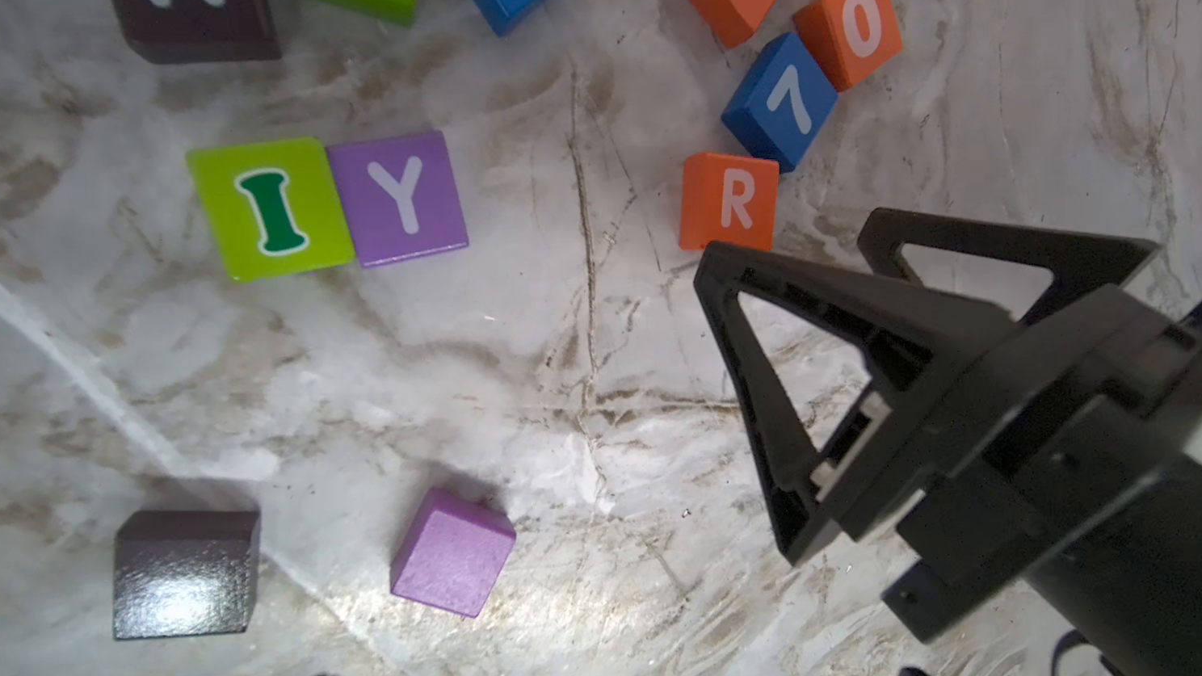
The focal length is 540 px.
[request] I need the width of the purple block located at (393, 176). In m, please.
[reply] Around 0.029 meters across.
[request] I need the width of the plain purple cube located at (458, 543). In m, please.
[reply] Around 0.032 meters across.
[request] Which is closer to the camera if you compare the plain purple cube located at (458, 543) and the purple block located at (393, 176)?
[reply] Looks like the purple block.
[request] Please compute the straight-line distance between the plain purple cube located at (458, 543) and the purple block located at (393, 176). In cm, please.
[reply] About 10.2 centimeters, straight-line.
